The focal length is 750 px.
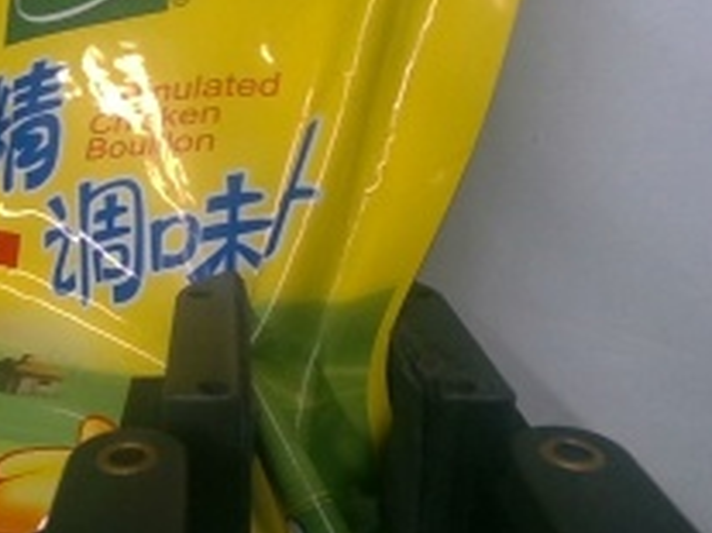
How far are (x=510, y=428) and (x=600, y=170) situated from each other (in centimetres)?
6.9

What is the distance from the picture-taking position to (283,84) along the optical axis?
97mm

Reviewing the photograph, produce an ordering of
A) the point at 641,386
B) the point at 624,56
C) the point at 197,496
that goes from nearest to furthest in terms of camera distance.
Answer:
the point at 197,496, the point at 641,386, the point at 624,56

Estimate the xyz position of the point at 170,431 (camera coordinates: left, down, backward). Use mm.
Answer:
(18, 16, -69)

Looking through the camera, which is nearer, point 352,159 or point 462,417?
point 462,417

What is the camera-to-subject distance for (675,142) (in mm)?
131

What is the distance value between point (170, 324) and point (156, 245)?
0.011m

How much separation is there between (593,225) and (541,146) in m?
0.017

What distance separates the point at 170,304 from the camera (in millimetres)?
91

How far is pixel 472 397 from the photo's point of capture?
7.3cm

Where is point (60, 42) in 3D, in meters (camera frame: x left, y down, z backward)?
(0.045, -0.034, -0.109)

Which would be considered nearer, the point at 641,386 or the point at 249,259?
the point at 249,259

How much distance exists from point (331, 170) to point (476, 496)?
4.2 cm

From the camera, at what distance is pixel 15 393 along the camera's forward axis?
101 millimetres

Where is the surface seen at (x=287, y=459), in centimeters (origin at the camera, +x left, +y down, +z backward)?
(0.8, 2.1, -8.0)

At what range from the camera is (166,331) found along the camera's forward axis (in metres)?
0.090

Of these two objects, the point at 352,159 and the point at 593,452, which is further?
the point at 352,159

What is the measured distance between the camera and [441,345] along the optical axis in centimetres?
8.2

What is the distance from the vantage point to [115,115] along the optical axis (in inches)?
3.95

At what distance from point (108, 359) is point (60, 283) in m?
0.014

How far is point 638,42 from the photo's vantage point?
0.459 feet

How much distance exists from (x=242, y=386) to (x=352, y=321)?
0.77 inches

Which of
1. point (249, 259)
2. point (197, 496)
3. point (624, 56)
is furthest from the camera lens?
point (624, 56)
